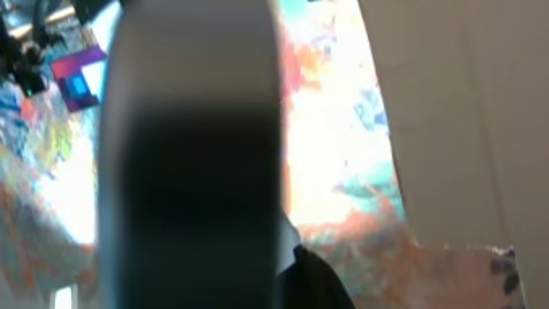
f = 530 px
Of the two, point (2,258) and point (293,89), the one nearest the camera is point (293,89).
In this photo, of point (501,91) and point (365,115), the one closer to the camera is point (501,91).
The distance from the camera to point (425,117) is 0.83 m.
